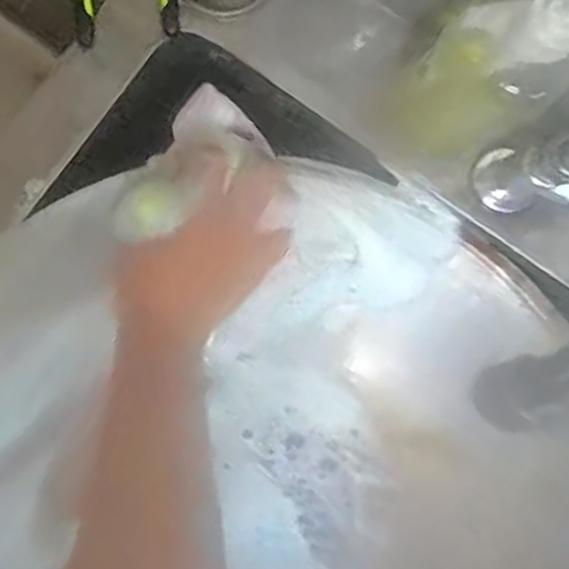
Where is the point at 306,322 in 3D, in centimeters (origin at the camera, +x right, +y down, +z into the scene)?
(1.5, 2.7, 60.7)

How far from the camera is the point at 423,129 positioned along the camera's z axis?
0.502 m

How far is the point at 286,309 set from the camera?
604 mm

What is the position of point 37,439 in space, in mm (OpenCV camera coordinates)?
(-182, 112, 538)

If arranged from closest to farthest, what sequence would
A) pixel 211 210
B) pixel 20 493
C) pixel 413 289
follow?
pixel 211 210
pixel 20 493
pixel 413 289

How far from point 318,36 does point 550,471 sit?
348 millimetres

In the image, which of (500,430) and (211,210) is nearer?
(211,210)

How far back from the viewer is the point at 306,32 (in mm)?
506

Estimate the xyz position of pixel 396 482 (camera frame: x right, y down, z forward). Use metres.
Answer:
(0.081, 0.146, 0.614)

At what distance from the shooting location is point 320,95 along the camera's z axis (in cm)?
51.5

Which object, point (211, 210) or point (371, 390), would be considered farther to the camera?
point (371, 390)

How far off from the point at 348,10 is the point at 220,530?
0.407 m

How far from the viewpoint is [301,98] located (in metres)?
0.515

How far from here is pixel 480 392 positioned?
593 millimetres

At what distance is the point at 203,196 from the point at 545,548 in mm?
341

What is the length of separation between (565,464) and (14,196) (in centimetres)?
42.3

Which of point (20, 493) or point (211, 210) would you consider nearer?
point (211, 210)

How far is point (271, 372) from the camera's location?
0.614m

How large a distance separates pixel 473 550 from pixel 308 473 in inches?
4.93

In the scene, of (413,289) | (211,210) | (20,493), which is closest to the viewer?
(211,210)

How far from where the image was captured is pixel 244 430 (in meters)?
0.613

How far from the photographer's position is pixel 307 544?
613mm

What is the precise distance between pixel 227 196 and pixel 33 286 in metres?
0.159
